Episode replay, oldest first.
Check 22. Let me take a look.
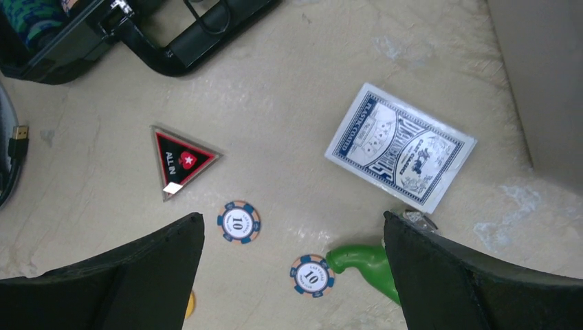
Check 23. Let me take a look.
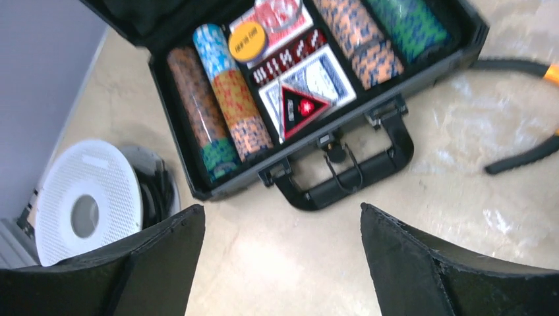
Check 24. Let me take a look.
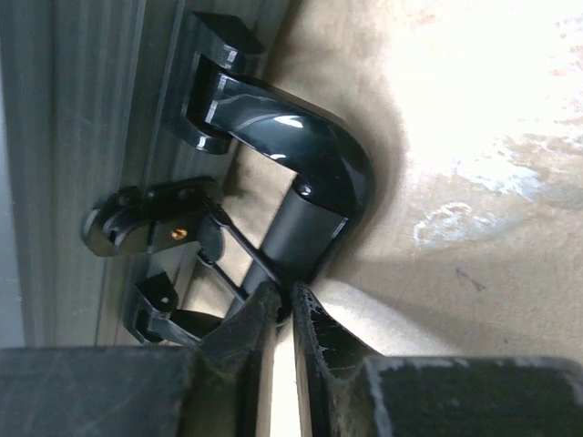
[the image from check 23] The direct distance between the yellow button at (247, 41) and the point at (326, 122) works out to 5.7 inches.
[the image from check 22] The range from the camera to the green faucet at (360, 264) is 9.4 inches.
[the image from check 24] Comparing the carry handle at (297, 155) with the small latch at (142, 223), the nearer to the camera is the carry handle.
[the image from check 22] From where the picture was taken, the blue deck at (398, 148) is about 8.9 inches away.
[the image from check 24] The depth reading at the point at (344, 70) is 5.1 inches.
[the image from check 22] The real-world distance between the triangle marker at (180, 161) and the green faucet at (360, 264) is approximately 7.0 inches.
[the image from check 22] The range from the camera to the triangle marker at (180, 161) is 10.5 inches.
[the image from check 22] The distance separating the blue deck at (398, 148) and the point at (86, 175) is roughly 11.5 inches.
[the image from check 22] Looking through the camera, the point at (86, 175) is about 11.4 inches away.
